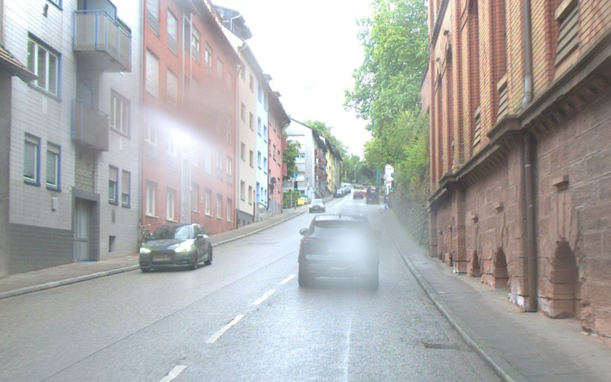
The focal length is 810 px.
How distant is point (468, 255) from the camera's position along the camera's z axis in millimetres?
20824

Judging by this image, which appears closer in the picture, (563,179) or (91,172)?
(563,179)

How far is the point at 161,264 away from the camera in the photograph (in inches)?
978

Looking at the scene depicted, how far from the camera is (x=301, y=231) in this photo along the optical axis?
17.4 metres

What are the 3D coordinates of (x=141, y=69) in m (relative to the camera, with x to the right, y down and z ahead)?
(-6.85, -4.83, 34.10)

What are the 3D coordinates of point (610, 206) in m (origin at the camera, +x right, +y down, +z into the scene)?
(3.49, 0.17, 9.19)

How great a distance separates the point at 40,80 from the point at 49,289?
8.34m

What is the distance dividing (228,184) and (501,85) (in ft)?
127

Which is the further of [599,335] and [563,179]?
[563,179]

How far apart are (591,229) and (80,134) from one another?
19.8 metres

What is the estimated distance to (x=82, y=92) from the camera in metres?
27.9

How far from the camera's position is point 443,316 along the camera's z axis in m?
13.3

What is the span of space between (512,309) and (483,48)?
23.2 ft

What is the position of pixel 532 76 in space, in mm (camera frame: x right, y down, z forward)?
(3639, -1748, 12967)

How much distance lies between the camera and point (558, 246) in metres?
11.5

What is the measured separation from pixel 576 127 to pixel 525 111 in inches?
71.4

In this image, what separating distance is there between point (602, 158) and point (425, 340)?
126 inches

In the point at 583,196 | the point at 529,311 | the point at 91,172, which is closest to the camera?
the point at 583,196

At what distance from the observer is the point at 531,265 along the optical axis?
41.8 ft

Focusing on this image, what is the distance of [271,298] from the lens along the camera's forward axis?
1548cm

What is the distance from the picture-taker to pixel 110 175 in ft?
98.4

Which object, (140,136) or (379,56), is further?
(379,56)

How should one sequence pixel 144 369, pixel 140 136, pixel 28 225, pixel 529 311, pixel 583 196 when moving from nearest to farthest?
1. pixel 144 369
2. pixel 583 196
3. pixel 529 311
4. pixel 28 225
5. pixel 140 136
